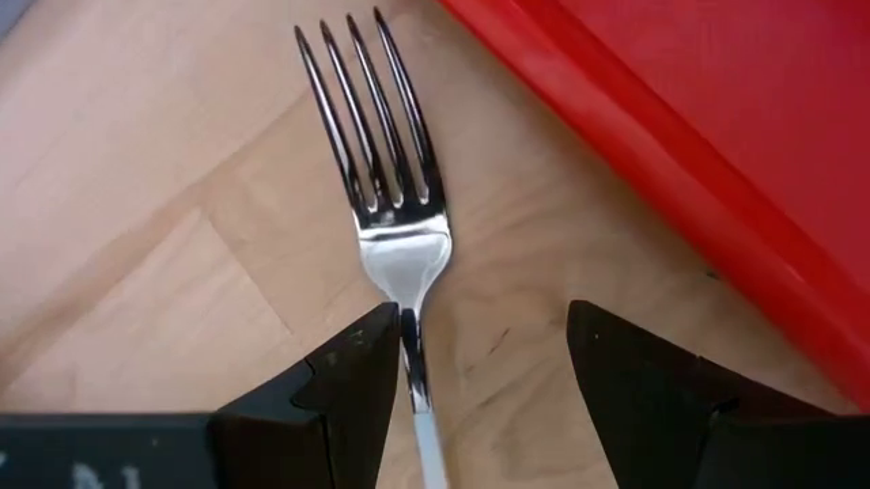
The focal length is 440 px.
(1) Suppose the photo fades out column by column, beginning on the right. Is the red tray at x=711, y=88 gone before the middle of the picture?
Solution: Yes.
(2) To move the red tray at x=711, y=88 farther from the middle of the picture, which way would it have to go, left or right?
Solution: Right.
